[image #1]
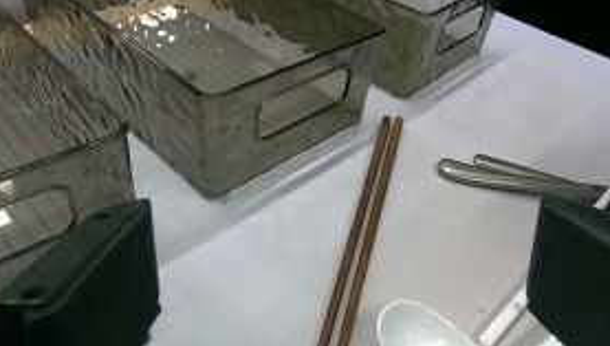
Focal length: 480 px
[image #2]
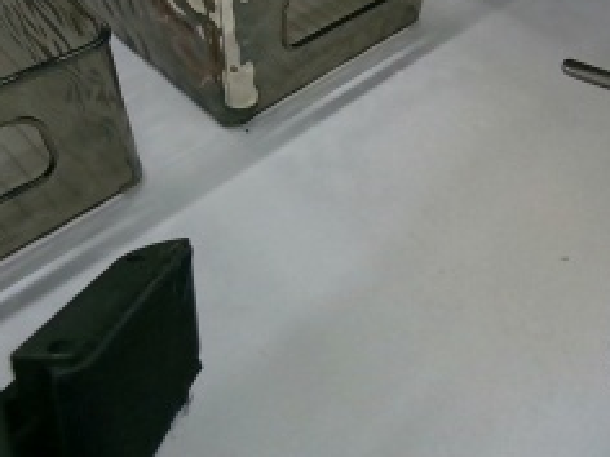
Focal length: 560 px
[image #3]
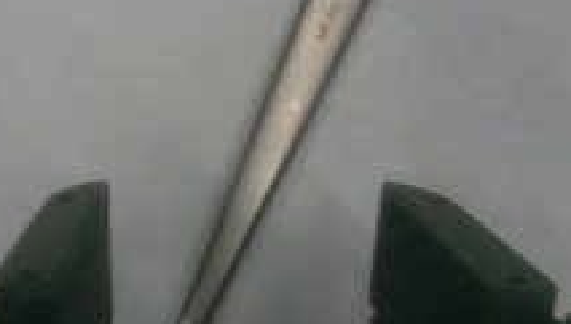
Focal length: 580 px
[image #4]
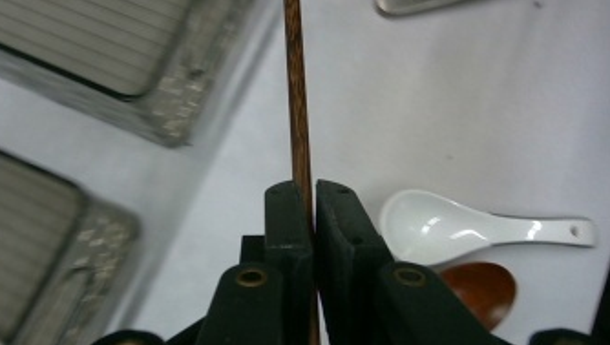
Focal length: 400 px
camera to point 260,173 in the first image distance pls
About 315 mm
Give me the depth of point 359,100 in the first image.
About 361 mm
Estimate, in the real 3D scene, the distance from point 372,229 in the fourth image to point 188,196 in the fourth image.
About 174 mm
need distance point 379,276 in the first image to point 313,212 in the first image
About 59 mm
